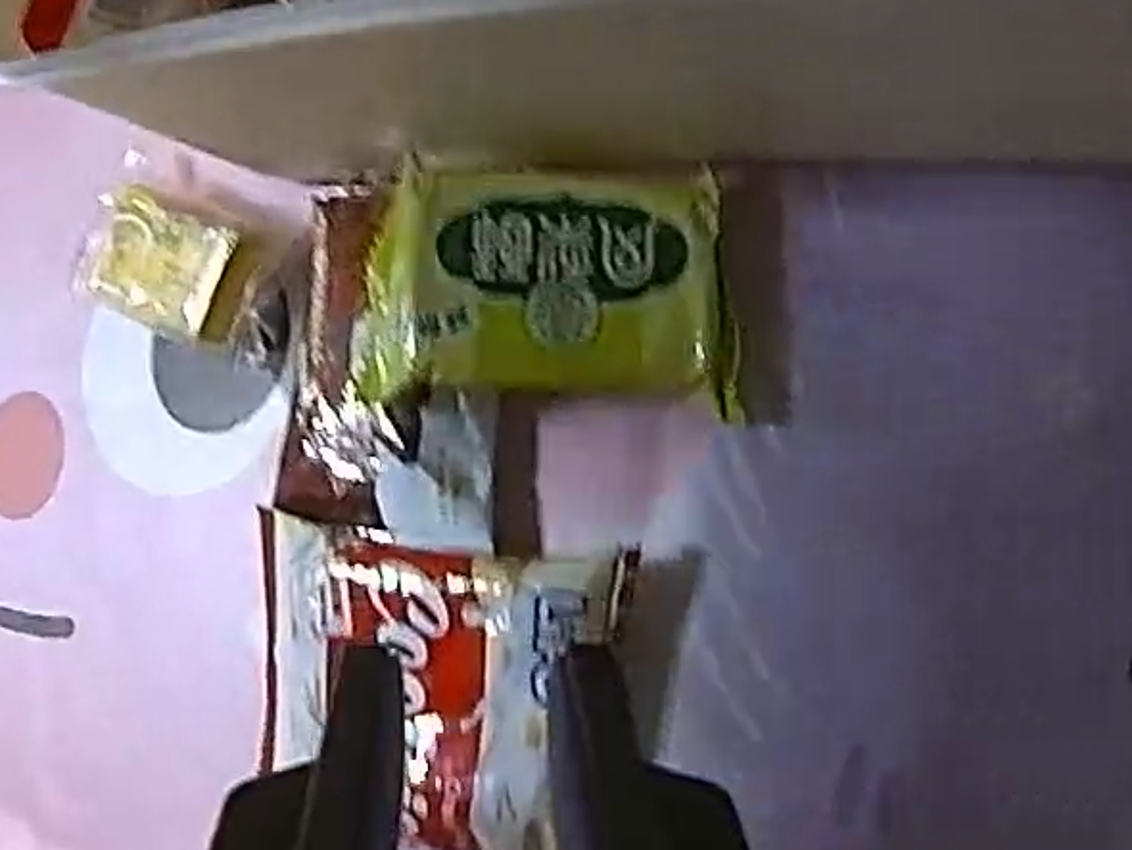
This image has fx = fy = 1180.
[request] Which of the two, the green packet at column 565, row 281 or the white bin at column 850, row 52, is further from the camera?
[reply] green packet
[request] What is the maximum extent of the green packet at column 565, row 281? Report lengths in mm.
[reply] 67
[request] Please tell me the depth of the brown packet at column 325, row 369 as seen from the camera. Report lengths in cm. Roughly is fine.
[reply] 24
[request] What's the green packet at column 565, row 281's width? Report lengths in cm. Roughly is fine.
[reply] 4
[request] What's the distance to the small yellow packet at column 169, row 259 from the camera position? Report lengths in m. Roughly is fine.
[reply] 0.26
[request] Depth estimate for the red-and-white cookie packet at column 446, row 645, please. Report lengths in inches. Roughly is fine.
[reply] 9
